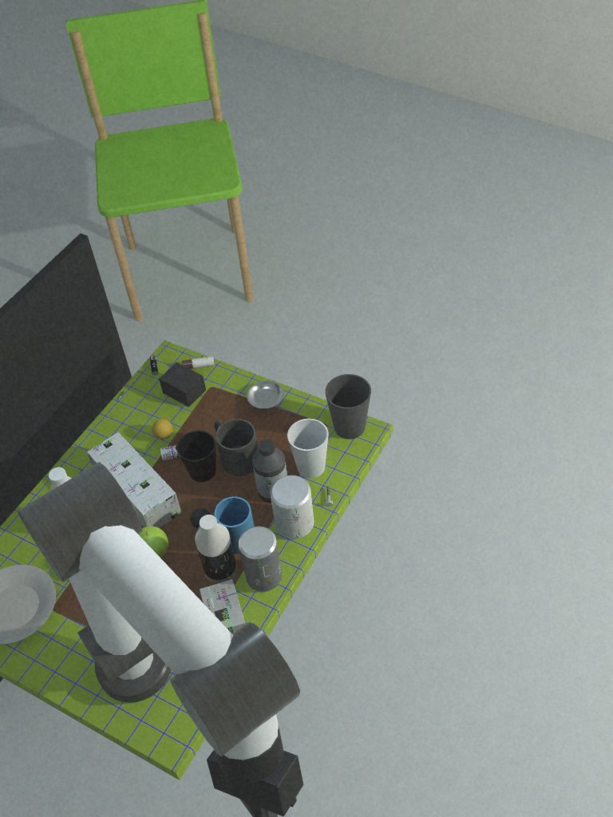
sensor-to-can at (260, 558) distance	1.54 metres
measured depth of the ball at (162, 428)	1.84 metres
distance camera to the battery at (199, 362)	1.99 metres
